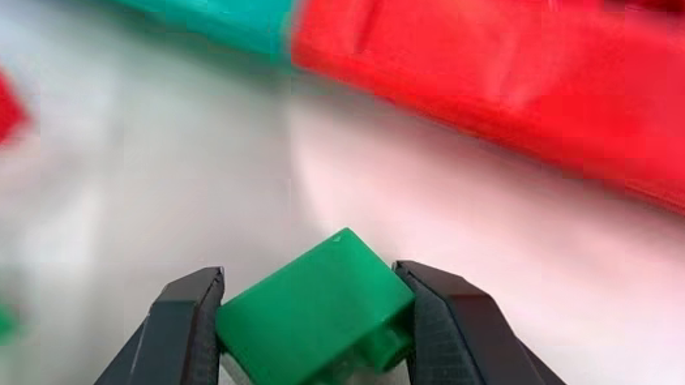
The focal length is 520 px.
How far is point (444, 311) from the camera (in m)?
0.07
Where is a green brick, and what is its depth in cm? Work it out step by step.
Pixel: (315, 324)
Edges: (248, 379), (401, 279)
Size in pixels = sqrt((401 - 248)**2 + (379 - 279)**2) = 183 px
Actual size ~ 3.0 cm
Depth = focal length * actual size / size in pixels = 520 * 3.0 / 183 = 8.5 cm
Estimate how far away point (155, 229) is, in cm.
12.0
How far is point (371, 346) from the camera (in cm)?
8.5
